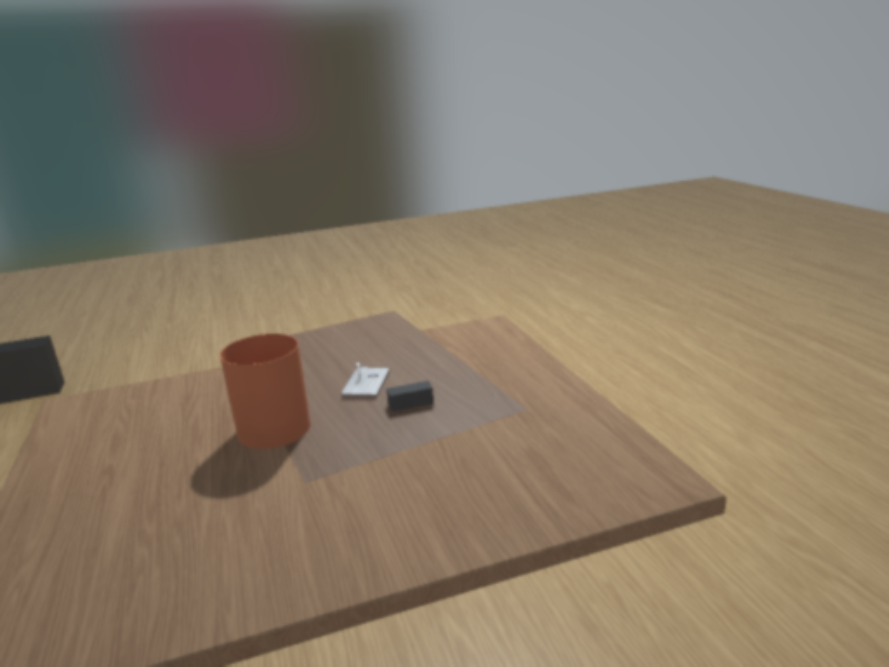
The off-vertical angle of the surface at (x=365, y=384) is 88 degrees.
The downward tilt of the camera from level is 23 degrees.
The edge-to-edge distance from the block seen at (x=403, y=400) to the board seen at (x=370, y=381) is 30 millimetres.
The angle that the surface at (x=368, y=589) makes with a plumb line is 90 degrees.
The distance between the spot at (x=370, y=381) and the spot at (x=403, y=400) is 112 millimetres.
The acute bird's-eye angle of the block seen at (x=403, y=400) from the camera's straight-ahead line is 75 degrees.
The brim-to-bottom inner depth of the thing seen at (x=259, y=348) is 138 millimetres.
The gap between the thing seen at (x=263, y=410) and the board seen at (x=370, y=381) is 75 millimetres.
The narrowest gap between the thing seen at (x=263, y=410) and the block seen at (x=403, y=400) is 129 millimetres.
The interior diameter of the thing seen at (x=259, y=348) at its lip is 113 millimetres.
